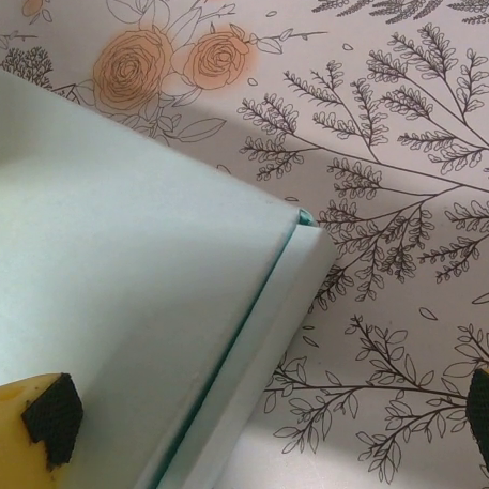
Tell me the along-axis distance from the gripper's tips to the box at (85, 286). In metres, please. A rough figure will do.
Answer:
0.02
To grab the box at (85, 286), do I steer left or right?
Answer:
left
